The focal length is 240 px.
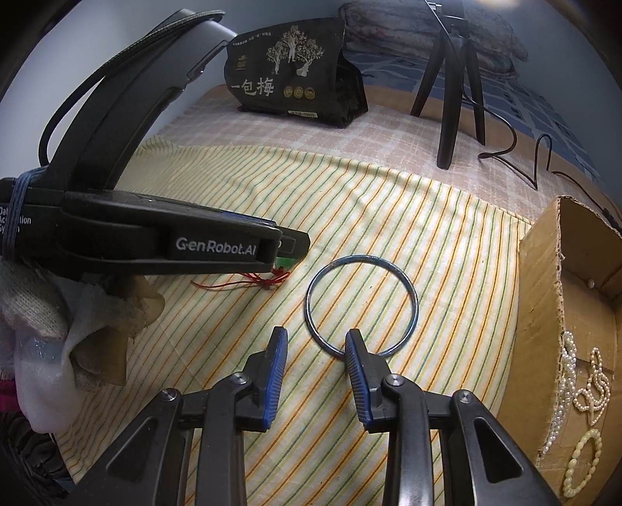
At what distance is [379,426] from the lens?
0.201ft

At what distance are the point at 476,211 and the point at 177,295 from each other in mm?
255

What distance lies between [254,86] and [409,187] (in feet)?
0.935

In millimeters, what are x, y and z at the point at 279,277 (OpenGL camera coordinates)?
(-22, -5, -159)

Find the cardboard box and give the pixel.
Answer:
[540, 295]

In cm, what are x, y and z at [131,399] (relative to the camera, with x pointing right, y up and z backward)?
(-14.3, -10.1, -12.7)

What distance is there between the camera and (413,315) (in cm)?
13.4

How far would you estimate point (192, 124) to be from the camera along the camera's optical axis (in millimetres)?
349

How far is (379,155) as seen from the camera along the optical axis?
21.6 centimetres

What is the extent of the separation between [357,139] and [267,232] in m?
0.208

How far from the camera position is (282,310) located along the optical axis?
0.486 ft

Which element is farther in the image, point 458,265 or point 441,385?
point 458,265

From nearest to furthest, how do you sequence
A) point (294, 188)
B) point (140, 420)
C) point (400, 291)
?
point (140, 420)
point (400, 291)
point (294, 188)

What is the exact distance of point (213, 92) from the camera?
1.401ft

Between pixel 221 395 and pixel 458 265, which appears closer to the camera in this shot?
pixel 221 395

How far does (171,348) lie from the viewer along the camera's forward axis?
144mm

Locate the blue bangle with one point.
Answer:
[361, 307]

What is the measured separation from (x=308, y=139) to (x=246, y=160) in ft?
0.249

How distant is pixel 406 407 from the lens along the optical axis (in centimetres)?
6.1
